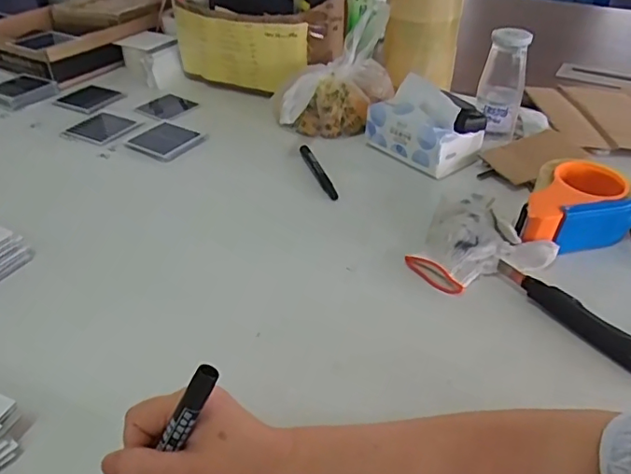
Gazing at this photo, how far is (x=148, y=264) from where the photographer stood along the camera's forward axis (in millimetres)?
709

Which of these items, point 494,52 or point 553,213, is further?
point 494,52

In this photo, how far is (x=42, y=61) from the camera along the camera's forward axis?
0.903m

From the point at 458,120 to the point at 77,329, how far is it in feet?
1.857

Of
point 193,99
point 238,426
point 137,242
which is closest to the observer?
point 238,426

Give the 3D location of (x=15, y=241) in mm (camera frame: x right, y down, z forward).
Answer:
(-317, 4, 568)

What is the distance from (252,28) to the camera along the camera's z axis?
0.834 m

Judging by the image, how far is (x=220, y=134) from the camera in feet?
2.639

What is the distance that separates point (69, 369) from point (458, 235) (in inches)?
20.56

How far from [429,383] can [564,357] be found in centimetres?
12.6

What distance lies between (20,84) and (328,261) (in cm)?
74.7

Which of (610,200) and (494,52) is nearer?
(610,200)

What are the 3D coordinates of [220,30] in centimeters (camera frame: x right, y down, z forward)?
(-15.0, -32.7, 84.9)

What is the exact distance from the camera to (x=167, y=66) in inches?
37.20

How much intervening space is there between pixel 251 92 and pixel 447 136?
383mm

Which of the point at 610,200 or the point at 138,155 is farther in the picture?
the point at 138,155

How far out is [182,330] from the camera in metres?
0.726

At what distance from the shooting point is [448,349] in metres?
0.535

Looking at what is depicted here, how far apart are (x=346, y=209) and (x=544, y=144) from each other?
1.016ft

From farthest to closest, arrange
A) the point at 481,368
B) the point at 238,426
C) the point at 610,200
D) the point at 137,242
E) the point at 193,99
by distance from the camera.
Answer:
1. the point at 193,99
2. the point at 137,242
3. the point at 610,200
4. the point at 481,368
5. the point at 238,426

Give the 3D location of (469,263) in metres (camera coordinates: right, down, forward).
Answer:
(0.162, 0.028, 0.568)

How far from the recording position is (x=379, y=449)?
0.349m

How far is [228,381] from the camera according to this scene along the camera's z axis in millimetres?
707
